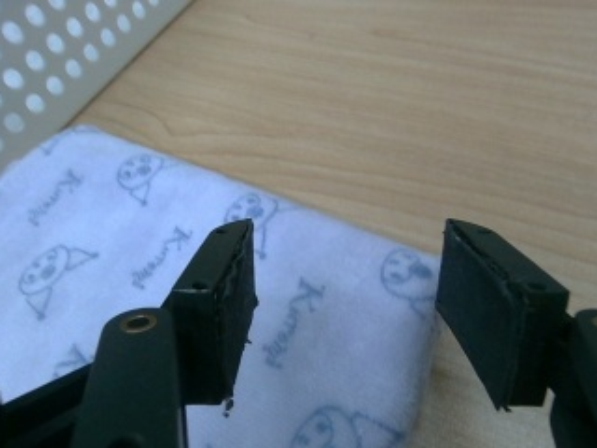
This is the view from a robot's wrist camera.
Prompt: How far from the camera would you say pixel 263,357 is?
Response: 112 mm

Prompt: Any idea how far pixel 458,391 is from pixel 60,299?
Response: 132 mm

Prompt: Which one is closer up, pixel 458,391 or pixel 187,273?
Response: pixel 187,273

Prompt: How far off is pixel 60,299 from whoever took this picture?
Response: 139 mm

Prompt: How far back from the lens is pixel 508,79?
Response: 189 mm

